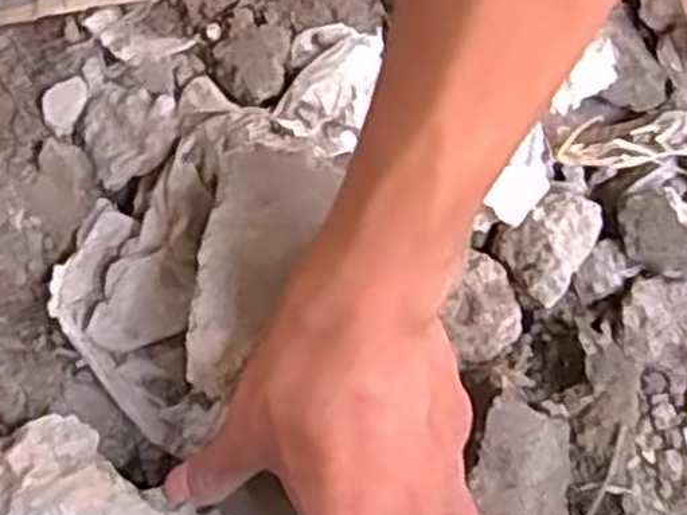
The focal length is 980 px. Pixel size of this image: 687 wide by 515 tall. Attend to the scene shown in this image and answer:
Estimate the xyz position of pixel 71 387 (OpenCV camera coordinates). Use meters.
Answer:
(-0.118, 0.056, 0.451)

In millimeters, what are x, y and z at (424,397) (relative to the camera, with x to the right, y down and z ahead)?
(29, 48, 352)

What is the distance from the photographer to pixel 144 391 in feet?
1.469

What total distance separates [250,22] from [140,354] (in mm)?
160

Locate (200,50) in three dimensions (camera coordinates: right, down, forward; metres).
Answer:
(-0.066, -0.097, 0.455)

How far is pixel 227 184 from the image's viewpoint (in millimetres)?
394

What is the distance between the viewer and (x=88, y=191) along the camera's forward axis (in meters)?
0.452

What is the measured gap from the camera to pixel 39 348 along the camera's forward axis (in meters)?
0.461

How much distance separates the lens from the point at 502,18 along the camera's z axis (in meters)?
0.254

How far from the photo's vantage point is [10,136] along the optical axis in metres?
0.459

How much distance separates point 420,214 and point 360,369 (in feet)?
0.209

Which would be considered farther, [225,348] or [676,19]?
[676,19]

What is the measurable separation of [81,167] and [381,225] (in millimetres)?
202

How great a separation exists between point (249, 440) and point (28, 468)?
0.314 ft

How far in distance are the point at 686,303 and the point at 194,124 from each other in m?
0.239

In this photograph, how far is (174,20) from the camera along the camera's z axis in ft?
1.513

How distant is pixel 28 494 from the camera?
0.396 m

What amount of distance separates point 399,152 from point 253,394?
0.374 ft

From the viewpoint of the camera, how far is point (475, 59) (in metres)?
0.263
